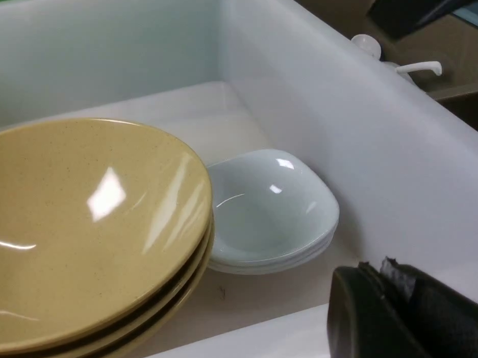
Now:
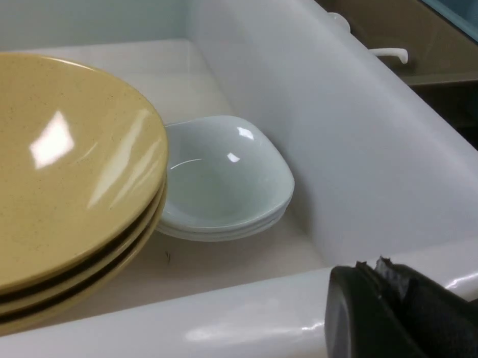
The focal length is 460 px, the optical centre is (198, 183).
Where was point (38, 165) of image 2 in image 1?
[95, 217]
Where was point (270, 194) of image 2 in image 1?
[316, 222]
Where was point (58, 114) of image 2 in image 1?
[109, 168]
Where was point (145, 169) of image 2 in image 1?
[192, 211]
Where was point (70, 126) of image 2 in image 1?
[120, 178]
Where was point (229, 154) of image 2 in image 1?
[272, 186]
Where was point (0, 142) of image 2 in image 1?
[60, 200]
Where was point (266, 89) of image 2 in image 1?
[300, 120]
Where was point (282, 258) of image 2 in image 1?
hidden
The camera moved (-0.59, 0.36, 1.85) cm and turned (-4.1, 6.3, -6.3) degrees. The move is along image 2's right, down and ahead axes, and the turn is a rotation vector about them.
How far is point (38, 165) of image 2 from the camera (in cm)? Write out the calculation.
Same point in image 1: (95, 217)
Lens distortion: small
Without the rotation = (95, 217) rotated by (4.1, -6.3, 6.3) degrees = (39, 170)
Disparity in y = 170 - 165 = 5 px, too small to triangulate
Depth: about 36.8 cm
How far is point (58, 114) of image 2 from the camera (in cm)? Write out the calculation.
Same point in image 1: (109, 168)
Lens distortion: small
Without the rotation = (109, 168) rotated by (4.1, -6.3, 6.3) degrees = (59, 121)
Disparity in y = 121 - 114 = 7 px, too small to triangulate
Depth: about 37.3 cm
